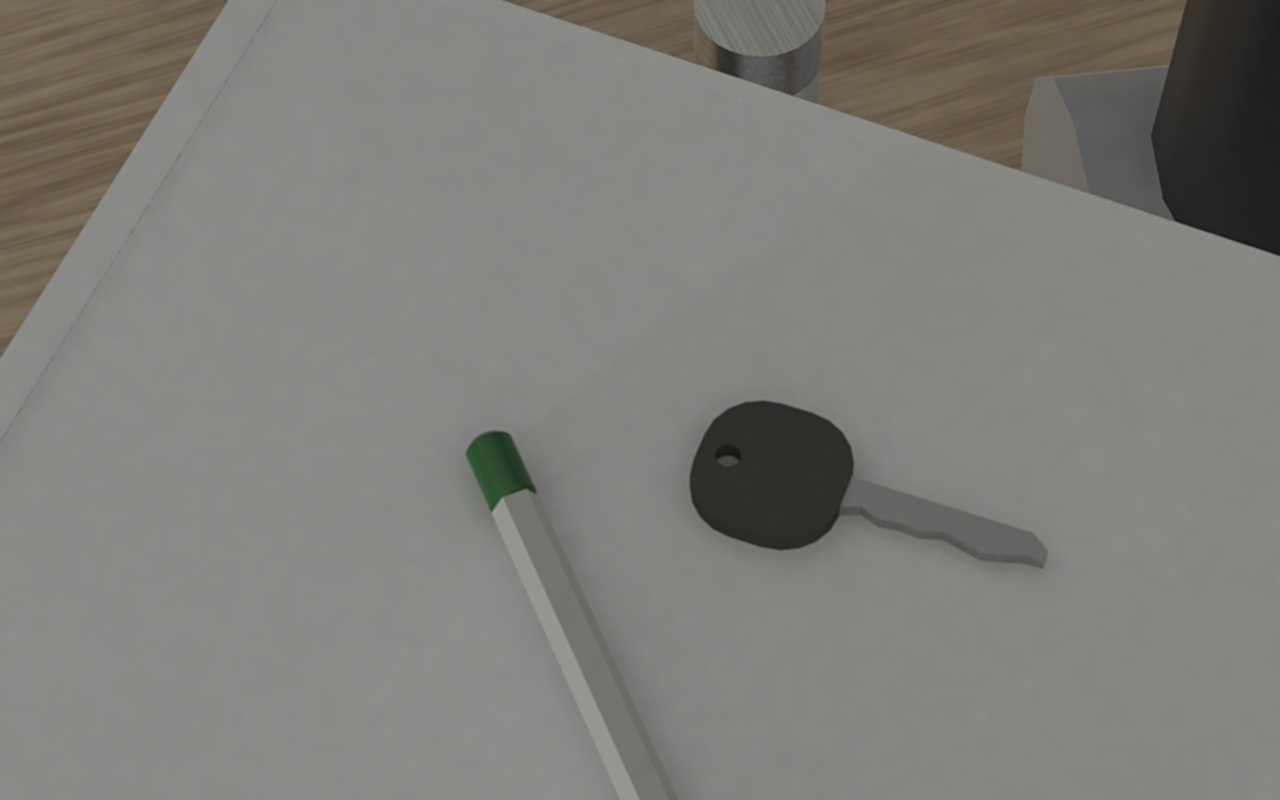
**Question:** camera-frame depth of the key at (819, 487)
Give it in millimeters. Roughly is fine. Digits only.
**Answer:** 537

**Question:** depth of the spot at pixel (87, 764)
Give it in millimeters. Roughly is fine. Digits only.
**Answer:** 516

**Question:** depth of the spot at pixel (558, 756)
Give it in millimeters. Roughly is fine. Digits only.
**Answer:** 516

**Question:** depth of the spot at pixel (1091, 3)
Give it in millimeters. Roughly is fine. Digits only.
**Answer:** 2023

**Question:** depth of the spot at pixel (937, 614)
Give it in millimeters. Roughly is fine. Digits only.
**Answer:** 529

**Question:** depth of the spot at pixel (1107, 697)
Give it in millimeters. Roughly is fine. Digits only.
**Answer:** 521

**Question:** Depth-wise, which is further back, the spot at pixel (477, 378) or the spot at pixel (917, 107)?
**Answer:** spot at pixel (917, 107)

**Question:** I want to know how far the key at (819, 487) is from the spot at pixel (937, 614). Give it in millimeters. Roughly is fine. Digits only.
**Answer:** 27

